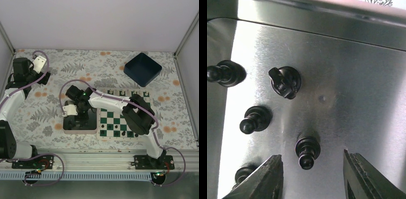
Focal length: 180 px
Robot, is the tin at (386, 103) under 10 cm from your finger tips?
Yes.

